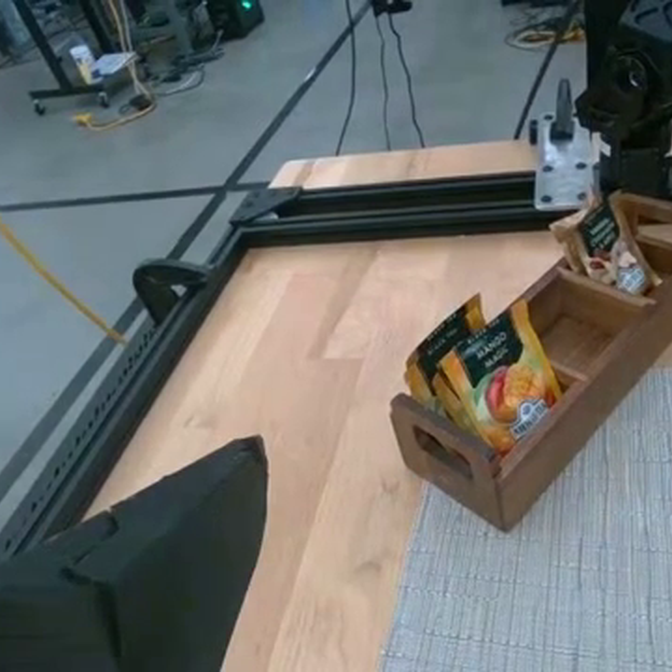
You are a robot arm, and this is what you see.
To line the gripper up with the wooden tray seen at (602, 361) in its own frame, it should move 4in to the right and 3in down.
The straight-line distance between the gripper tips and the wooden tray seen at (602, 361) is 10in.
